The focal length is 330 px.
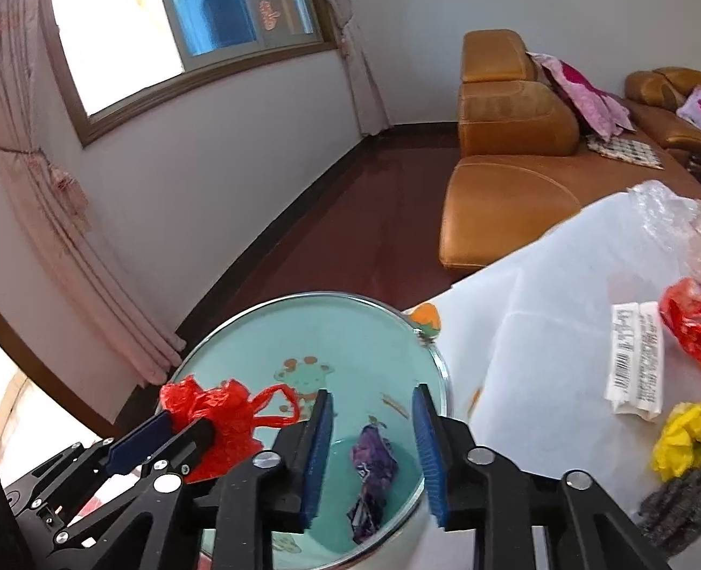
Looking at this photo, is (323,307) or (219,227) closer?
(323,307)

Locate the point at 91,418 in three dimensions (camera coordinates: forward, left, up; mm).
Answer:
(769, 851, -403)

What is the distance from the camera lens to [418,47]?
76.75 inches

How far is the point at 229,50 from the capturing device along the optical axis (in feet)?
4.043

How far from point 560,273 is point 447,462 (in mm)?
202

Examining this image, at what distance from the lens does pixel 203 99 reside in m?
1.114

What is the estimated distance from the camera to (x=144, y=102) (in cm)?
86.8

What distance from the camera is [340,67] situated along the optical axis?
2.000m

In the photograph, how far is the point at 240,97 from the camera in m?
1.293

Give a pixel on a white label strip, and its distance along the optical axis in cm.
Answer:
[637,359], 12.7 cm

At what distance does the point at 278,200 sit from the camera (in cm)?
164.6

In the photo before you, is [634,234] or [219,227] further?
[219,227]

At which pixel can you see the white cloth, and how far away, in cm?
(535,311), 19.4 cm

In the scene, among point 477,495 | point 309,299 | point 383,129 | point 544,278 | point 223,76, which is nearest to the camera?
point 477,495

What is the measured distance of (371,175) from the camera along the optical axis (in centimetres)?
211.0

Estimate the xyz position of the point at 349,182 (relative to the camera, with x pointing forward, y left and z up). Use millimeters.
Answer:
(2096, 10, 668)

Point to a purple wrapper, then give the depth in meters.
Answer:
(373,467), 0.325 meters

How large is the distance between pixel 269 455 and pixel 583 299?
216 millimetres

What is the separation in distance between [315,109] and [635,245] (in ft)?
6.469

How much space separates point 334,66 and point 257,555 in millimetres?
2446
